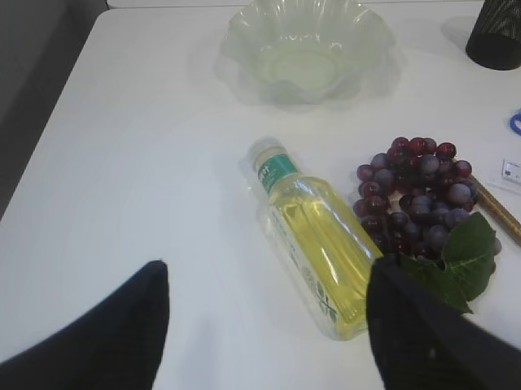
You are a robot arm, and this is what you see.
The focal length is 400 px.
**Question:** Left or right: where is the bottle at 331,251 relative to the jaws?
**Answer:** Right.

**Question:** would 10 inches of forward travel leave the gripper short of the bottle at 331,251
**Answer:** No.

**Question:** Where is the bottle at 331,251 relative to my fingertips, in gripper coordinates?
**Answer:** 2.1 inches to the right, then 3.7 inches down, then 7.0 inches forward.

